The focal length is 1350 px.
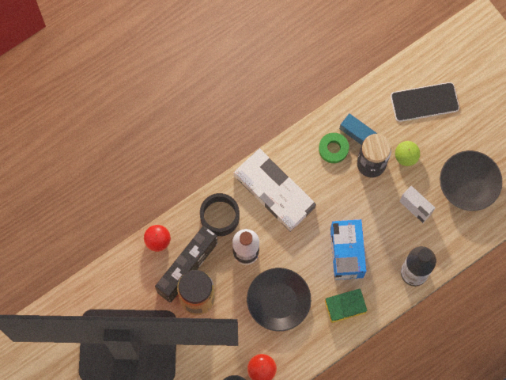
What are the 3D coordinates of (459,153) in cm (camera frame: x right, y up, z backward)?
(48.8, 8.5, -318.9)

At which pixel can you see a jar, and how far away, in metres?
[374,155], 3.085 metres

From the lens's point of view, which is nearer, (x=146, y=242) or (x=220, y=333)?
(x=220, y=333)

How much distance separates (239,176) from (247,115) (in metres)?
0.79

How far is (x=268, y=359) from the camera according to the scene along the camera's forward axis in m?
3.04

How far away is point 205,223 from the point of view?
10.276 feet

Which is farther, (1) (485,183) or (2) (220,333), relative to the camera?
(1) (485,183)

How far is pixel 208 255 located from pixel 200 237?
0.09m

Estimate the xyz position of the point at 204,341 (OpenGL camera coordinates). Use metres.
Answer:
(-0.107, -0.334, -2.981)

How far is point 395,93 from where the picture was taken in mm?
3260

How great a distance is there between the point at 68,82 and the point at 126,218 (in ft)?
1.47

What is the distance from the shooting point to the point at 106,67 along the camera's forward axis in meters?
3.98

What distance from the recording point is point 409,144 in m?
3.18

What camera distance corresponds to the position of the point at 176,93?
396.2cm

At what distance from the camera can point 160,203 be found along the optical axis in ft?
12.71

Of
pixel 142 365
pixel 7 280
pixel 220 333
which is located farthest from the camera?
pixel 7 280

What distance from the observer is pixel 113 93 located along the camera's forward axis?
396.2 centimetres

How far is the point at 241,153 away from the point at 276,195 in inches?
30.24

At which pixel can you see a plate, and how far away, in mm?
[278, 299], 3131 mm
